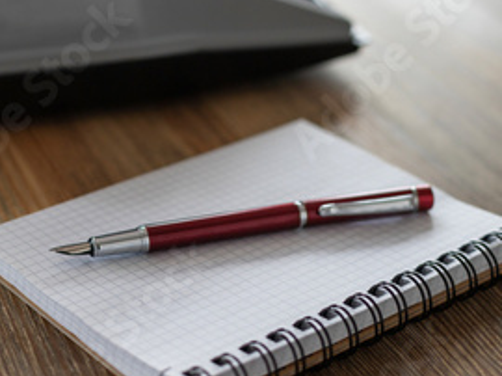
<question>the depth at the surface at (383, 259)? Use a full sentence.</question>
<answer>Along the camera's viewing axis, the surface at (383, 259) is 62 cm out.</answer>
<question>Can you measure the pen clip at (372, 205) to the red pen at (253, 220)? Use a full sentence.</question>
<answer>The red pen at (253, 220) lies at a distance from the pen clip at (372, 205) of about 5 cm.</answer>
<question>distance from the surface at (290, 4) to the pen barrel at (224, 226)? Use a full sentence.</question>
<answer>As the crow flies, the surface at (290, 4) to the pen barrel at (224, 226) is 14 cm.</answer>
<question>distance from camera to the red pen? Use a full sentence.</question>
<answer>The distance from the camera to the red pen is 63 cm.</answer>
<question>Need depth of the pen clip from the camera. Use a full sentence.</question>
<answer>Seen from the camera, the pen clip lies at a depth of 64 cm.</answer>
